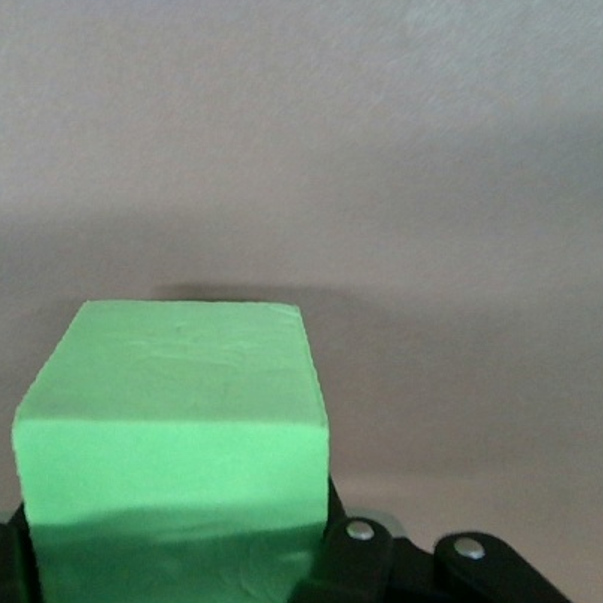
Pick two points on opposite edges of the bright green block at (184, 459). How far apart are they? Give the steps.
Actual size ~ 5.7 cm
Edge pixels: (17, 459), (326, 459)
Size in pixels = 326 - 17 = 309 px
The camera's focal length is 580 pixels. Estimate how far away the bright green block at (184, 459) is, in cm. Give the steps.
Distance from the camera = focal length * actual size / size in pixels = 580 * 5.7 / 309 = 10.7 cm
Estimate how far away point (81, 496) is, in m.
0.108
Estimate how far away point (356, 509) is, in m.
0.210
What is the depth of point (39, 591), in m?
0.116
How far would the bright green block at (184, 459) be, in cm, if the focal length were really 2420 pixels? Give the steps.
Distance from the camera = focal length * actual size / size in pixels = 2420 * 5.7 / 309 = 44.6 cm
